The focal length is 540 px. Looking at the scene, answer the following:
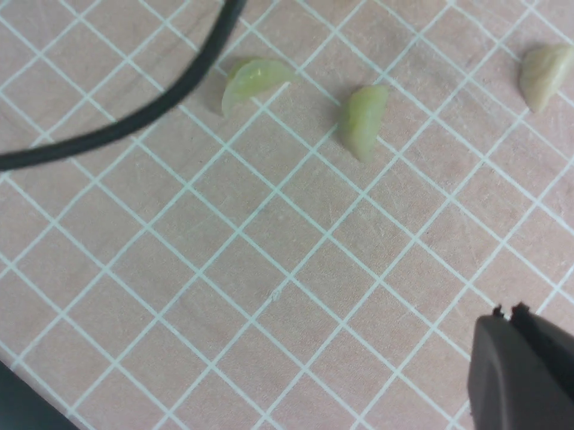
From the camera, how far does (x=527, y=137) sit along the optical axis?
39.9 centimetres

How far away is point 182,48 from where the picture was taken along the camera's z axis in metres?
0.40

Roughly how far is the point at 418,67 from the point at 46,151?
0.27 metres

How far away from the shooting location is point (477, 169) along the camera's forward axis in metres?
0.39

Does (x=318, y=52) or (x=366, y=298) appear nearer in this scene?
(x=366, y=298)

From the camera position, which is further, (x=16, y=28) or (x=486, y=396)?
(x=16, y=28)

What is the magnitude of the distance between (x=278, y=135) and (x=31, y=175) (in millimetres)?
173

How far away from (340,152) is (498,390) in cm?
31.4

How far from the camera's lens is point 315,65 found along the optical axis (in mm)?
401

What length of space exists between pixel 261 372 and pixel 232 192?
125 millimetres

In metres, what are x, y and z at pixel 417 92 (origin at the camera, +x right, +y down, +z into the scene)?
(0.096, -0.091, 0.402)

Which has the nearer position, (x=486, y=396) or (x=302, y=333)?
(x=486, y=396)

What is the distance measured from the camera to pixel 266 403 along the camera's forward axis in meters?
0.36

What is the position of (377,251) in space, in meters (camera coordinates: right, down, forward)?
(0.063, 0.026, 0.378)

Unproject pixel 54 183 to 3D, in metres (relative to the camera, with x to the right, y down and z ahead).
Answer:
(-0.161, -0.022, 0.379)

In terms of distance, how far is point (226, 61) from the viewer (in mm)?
398

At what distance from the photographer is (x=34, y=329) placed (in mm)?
360

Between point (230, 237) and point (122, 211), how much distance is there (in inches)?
3.02

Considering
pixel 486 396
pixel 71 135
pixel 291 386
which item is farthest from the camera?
pixel 71 135

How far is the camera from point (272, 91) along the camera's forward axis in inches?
15.57

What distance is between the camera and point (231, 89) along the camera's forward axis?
0.39 m

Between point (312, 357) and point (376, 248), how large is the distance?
0.09 metres

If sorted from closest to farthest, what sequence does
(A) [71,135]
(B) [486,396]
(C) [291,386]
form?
(B) [486,396] < (C) [291,386] < (A) [71,135]
